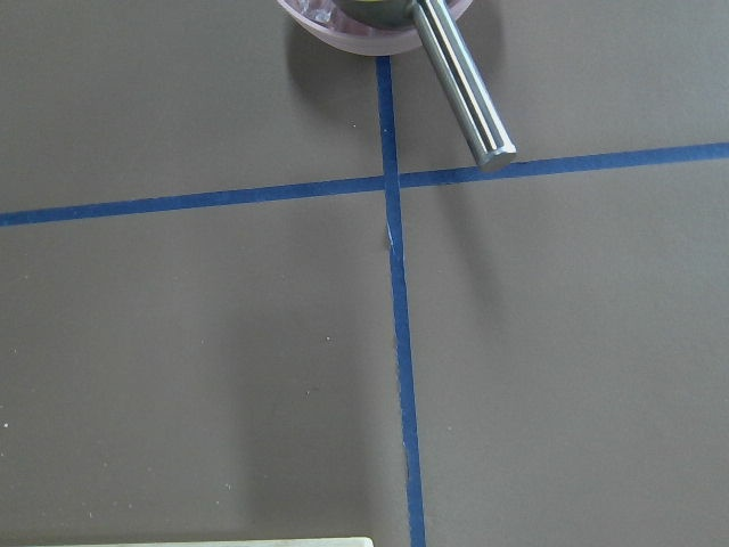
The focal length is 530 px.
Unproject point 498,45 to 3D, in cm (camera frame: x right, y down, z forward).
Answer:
(9.0, -15.4, 35.7)

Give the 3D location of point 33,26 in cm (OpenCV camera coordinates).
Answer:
(-25.0, -18.5, 39.5)

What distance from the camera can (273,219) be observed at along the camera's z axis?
369 mm

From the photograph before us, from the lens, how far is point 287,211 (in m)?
0.368

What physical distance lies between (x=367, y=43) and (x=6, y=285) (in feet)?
1.030

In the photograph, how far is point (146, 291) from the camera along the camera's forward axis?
1.236 feet

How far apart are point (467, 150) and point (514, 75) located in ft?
0.194

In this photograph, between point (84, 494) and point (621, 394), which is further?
point (84, 494)

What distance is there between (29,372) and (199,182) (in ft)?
0.615

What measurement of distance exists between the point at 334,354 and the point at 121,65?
10.33 inches

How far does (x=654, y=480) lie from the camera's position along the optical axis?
1.100ft

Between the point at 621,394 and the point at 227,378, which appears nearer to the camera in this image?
the point at 621,394

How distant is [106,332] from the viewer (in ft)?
1.243

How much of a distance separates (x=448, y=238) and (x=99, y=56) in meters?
0.288

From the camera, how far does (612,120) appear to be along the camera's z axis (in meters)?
0.347

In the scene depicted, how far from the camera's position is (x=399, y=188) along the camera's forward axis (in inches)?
14.18

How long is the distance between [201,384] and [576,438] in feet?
0.839

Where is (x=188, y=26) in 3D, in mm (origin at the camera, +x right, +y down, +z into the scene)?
(-129, -178, 381)

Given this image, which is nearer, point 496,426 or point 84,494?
point 496,426

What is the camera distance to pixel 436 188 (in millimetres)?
358

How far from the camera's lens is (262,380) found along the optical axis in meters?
0.365
